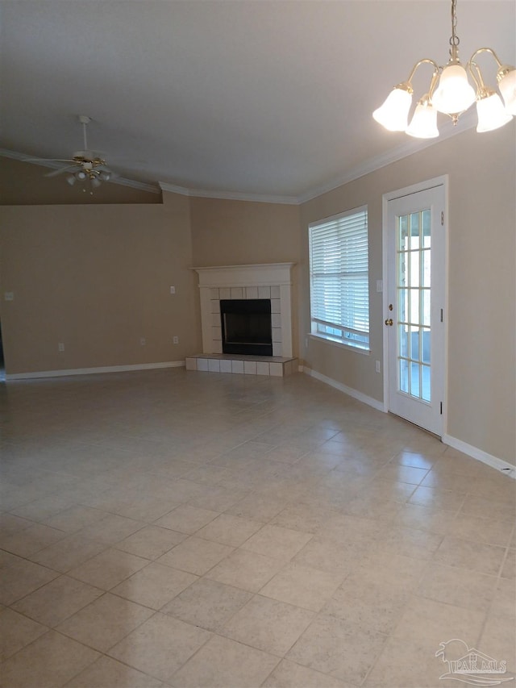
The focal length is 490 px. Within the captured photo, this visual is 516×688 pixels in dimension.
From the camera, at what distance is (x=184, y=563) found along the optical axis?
237 cm

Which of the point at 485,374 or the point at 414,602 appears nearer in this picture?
the point at 414,602

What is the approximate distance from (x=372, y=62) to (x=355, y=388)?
332cm

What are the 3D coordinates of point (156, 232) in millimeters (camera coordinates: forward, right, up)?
(7430, -1525, 1676)

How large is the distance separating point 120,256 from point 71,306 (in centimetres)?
104

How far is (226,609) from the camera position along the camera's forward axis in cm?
202

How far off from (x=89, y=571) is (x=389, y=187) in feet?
12.4

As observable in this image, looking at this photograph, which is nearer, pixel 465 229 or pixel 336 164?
pixel 465 229

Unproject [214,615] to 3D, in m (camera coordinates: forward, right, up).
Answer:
(1.99, -0.17, -1.09)

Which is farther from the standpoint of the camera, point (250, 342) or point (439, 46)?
point (250, 342)

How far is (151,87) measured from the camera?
11.9ft

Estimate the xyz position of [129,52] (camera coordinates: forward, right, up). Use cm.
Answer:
(313, -82, 185)

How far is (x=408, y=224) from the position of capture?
163 inches

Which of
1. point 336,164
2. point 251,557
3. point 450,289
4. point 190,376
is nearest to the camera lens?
point 251,557

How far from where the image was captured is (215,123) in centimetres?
420

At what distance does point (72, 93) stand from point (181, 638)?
4065 mm

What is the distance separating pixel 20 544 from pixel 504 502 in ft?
8.73

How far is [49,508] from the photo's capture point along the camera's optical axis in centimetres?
300

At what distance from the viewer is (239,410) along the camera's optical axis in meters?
5.03

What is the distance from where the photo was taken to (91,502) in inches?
120

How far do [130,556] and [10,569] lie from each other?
561 mm

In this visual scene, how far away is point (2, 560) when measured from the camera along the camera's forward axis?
245cm

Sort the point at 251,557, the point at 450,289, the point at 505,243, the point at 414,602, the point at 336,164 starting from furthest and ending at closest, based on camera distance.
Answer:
1. the point at 336,164
2. the point at 450,289
3. the point at 505,243
4. the point at 251,557
5. the point at 414,602
